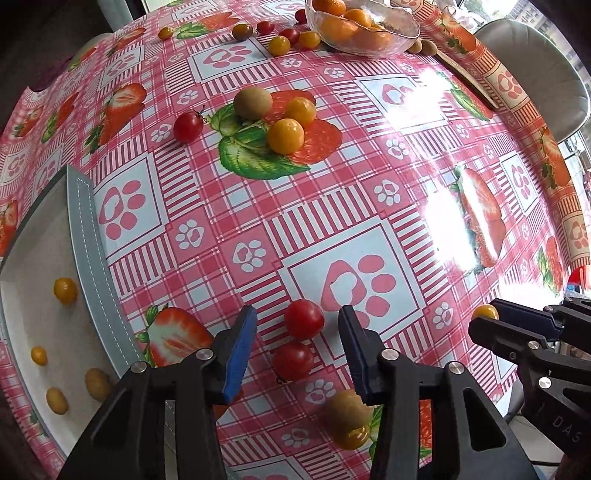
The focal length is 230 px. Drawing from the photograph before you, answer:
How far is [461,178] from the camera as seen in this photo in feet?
0.486

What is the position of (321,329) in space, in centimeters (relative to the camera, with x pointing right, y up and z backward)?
(1.3, -4.2, -11.9)

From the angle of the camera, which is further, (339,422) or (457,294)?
(457,294)

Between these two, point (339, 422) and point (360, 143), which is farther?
point (360, 143)

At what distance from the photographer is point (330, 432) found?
0.116m

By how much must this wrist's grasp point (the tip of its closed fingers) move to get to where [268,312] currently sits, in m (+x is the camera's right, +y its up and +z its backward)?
(-0.017, 0.000, 0.004)

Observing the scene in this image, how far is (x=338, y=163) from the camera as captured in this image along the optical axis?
5.60 inches

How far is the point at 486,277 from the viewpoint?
0.452 feet

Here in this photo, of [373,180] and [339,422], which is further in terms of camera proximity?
[373,180]

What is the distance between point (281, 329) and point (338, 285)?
0.138ft

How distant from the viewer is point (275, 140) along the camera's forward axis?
12.8 centimetres

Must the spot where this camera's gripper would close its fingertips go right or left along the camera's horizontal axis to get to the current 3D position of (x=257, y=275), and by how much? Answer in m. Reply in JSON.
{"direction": "left", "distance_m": 0.023}

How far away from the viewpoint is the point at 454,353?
5.04 inches

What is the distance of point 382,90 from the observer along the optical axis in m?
0.158

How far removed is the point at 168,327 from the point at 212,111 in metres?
0.158

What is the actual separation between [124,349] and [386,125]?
24.0 centimetres

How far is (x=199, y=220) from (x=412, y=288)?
0.141 meters

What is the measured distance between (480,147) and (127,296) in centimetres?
33.4

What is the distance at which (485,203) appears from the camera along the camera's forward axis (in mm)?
147

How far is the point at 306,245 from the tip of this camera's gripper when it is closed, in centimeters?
3.9

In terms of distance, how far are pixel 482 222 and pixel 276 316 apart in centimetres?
17.9

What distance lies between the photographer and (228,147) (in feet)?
0.457

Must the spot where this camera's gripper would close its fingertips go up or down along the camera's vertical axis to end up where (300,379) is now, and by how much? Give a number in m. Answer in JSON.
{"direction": "down", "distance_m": 0.041}

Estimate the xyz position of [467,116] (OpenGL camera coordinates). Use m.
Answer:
(0.186, 0.149, -0.164)

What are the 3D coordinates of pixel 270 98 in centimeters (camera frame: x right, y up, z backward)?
(-1.8, 10.3, -12.8)
